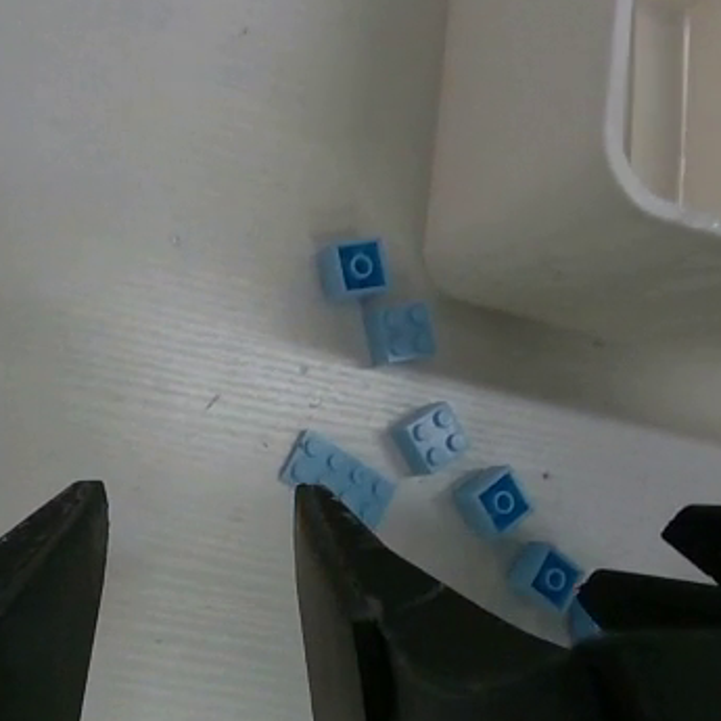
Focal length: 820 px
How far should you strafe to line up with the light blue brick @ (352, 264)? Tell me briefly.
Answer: 37 mm right, more or less.
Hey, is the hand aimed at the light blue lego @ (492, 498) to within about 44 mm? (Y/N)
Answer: N
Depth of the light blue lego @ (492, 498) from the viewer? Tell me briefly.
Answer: Roughly 236 mm from the viewpoint.
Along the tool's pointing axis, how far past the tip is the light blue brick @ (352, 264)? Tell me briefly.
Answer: Approximately 94 mm.
